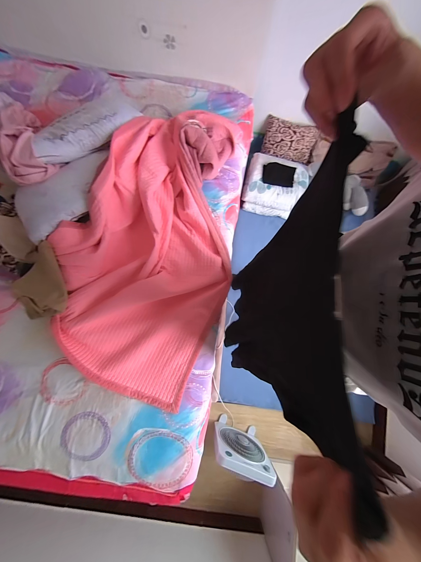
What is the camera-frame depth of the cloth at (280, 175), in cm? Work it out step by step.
Opposite edges: (262, 171), (294, 178)
Physical size across the line of sight ≈ 23.6 cm
Size in the image = √((294 − 262)² + (178 − 171)²) = 33 px
Focal length ≈ 190 px
Distance = focal length × physical size ÷ size in the image = 190 × 23.6 ÷ 33 = 135.9 cm
